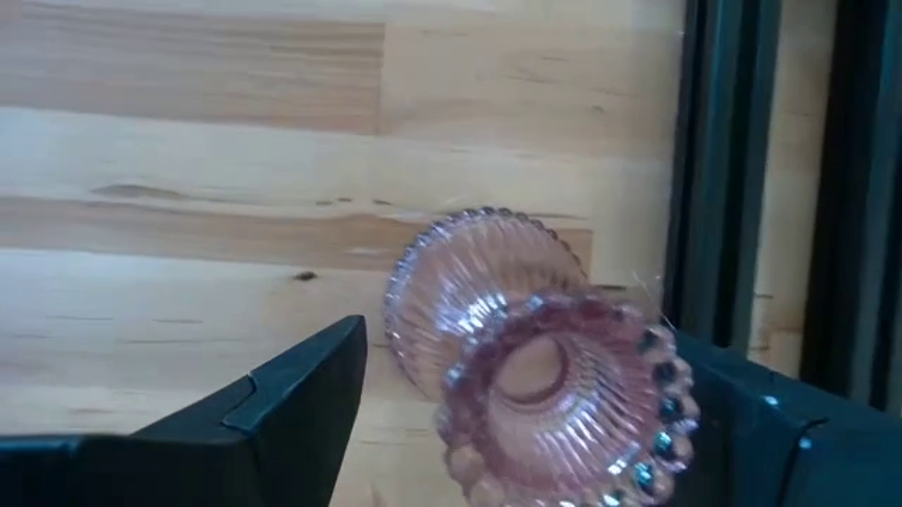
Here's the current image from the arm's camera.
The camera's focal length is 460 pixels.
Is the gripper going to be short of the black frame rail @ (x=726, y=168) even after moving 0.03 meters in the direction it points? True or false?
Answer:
true
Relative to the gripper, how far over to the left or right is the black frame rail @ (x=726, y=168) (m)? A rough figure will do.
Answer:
right by 0.07
